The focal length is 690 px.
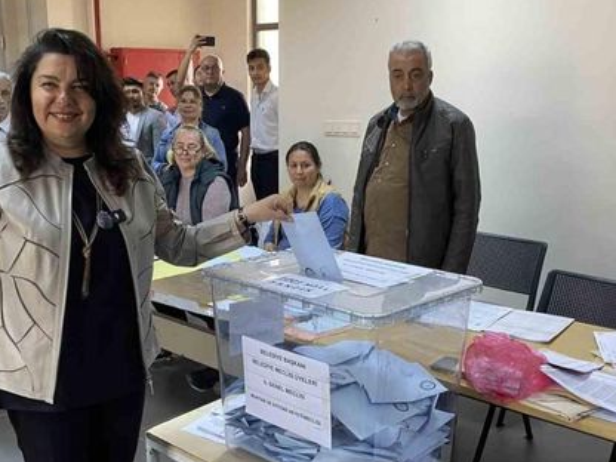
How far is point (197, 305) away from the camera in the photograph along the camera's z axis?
2.34 metres

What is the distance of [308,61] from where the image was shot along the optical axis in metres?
4.19

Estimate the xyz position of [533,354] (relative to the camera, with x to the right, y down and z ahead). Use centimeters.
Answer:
(57, 32, 179)

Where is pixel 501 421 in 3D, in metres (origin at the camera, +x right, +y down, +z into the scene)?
(0.82, 0.81, 2.97)

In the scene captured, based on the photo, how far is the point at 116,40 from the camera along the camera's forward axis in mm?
6617

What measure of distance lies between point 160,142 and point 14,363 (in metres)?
3.00

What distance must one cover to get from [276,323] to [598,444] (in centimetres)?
204

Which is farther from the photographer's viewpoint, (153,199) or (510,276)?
(510,276)

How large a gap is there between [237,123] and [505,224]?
2.36m

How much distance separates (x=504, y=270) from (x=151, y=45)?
505 cm

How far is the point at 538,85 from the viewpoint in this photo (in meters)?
3.34

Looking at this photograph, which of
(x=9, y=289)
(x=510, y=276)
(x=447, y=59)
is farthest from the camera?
(x=447, y=59)

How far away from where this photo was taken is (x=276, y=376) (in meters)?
1.23

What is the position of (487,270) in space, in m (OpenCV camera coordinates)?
(0.77, 0.17, 3.02)

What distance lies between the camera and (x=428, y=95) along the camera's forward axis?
2596 mm

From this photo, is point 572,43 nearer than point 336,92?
Yes

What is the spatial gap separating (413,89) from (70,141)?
5.03ft

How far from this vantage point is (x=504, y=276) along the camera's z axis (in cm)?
297

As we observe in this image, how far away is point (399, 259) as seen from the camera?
2.71 m

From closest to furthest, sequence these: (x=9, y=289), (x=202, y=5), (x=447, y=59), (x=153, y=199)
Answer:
(x=9, y=289) → (x=153, y=199) → (x=447, y=59) → (x=202, y=5)

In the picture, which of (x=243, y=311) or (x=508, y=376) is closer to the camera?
(x=243, y=311)

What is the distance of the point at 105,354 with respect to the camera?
134cm

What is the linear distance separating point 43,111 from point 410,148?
62.4 inches
